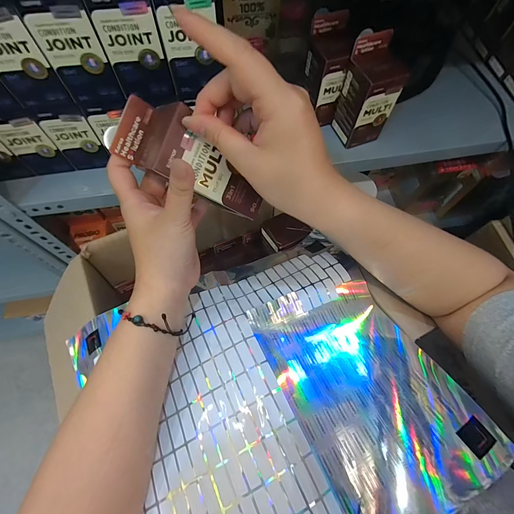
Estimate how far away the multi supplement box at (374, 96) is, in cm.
41.5
